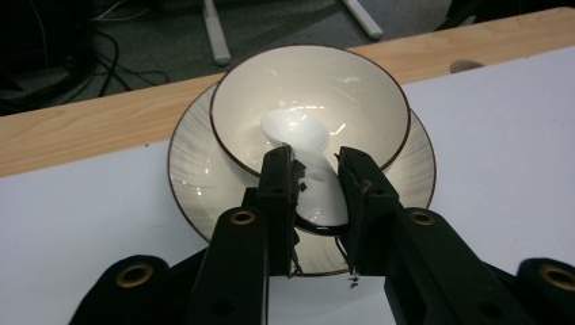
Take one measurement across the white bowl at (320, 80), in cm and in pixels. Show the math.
Actual size ≈ 11.2 cm
Edge pixels: (210, 115), (406, 102)
Size in pixels = √((406 - 210)² + (115 - 102)²) = 196 px
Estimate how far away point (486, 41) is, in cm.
36.8
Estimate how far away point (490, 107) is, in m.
0.27
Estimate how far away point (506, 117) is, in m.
0.26
